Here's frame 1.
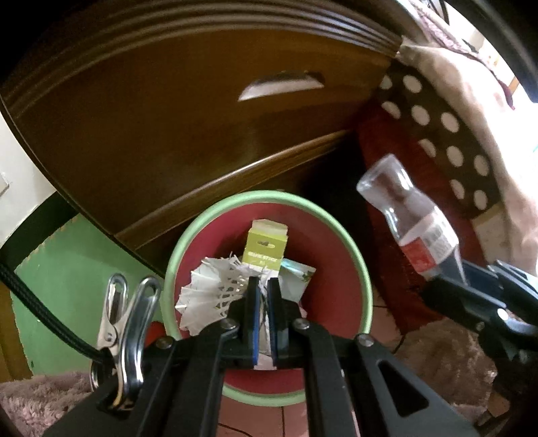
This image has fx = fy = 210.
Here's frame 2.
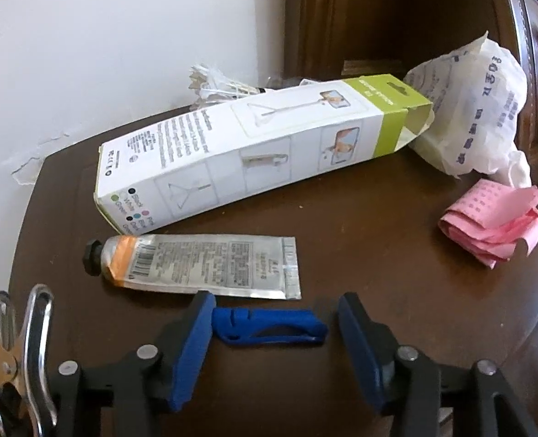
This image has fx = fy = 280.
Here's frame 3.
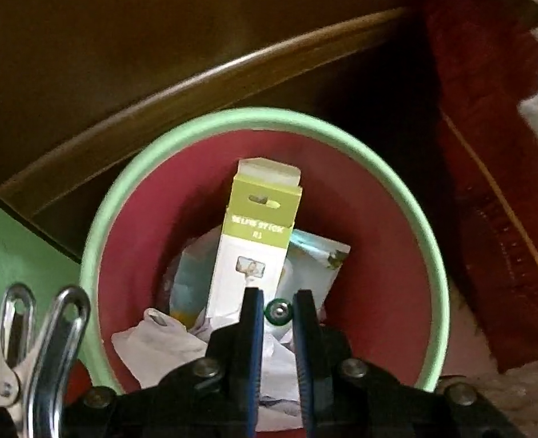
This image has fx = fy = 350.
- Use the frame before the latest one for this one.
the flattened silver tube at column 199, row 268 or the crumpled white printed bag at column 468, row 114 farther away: the crumpled white printed bag
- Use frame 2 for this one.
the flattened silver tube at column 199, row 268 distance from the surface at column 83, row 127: 228 mm
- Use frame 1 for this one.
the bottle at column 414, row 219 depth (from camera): 74 mm
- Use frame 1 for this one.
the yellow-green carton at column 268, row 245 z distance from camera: 263 mm
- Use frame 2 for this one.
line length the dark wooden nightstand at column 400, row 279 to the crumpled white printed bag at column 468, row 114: 135 mm
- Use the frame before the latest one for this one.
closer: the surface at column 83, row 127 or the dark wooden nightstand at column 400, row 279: the dark wooden nightstand at column 400, row 279
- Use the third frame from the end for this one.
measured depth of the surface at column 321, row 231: 270 mm
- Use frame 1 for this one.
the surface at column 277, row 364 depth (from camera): 65 mm
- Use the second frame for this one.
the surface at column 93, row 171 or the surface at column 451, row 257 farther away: the surface at column 93, row 171
